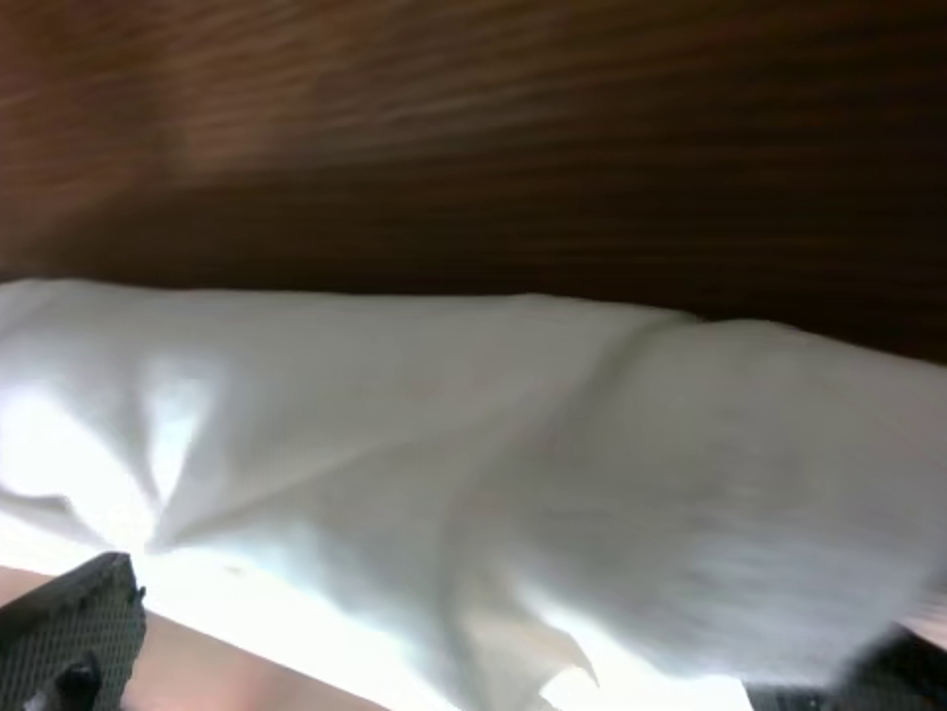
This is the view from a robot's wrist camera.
Tell me the horizontal and vertical moves to align the end effector with the white cloth at (458, 496). A rough figure will do.
Answer:
3mm to the right; 17mm up
Distance of the white cloth at (458, 496) from the lens?
A: 20mm
B: 42mm
C: 87mm
Answer:
C
